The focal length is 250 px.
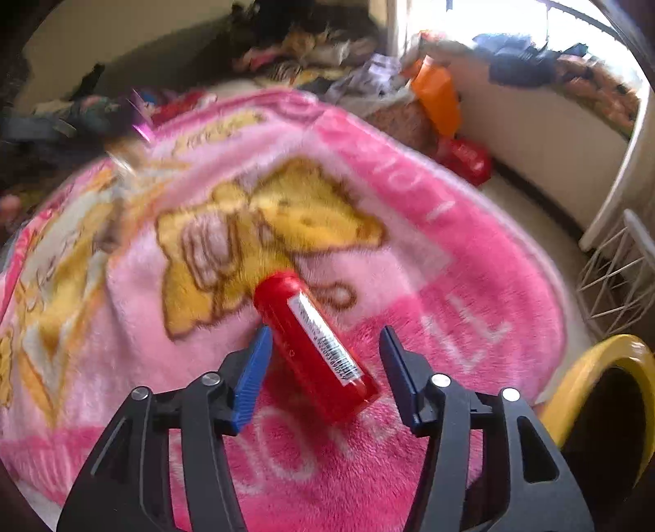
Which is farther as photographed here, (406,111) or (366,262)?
(406,111)

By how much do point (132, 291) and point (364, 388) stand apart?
0.629 ft

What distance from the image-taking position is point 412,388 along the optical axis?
2.99 inches

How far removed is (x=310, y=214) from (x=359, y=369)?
150 millimetres

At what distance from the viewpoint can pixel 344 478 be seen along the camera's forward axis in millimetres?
97

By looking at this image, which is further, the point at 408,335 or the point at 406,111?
the point at 406,111

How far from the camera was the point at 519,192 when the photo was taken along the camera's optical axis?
1.05 meters

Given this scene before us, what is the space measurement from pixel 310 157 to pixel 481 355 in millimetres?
254

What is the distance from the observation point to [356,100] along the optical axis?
1.06m

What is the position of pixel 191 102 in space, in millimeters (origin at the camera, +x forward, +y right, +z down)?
(706, -519, -640)

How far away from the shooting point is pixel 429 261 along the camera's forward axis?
18.0 centimetres

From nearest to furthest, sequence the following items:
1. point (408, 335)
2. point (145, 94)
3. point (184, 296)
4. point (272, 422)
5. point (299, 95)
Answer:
point (272, 422) → point (408, 335) → point (184, 296) → point (299, 95) → point (145, 94)

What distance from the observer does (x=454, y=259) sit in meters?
0.18

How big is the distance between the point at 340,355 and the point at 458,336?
83mm

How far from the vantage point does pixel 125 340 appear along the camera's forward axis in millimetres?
137

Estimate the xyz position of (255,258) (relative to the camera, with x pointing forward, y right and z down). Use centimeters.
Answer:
(19.0, -5.5, -0.9)

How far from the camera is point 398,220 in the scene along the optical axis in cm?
20.9

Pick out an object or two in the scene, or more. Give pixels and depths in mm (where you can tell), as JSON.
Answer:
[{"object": "yellow-rimmed bin", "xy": [590, 368]}, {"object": "blanket", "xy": [409, 262], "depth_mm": 184}, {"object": "white barcode label", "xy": [318, 342], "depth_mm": 112}]
